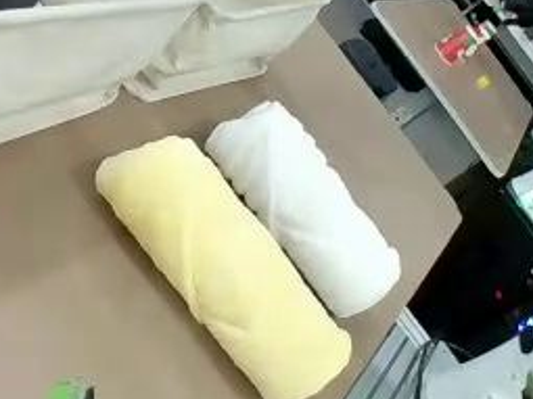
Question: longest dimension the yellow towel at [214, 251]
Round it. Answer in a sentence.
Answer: The true length of the yellow towel at [214, 251], not its pixel size, is 21 centimetres.

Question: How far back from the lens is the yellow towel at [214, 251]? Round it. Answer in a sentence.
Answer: From the lens, the yellow towel at [214, 251] is about 53 centimetres away.

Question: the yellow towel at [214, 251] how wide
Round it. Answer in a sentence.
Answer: The real width of the yellow towel at [214, 251] is roughly 8 centimetres.

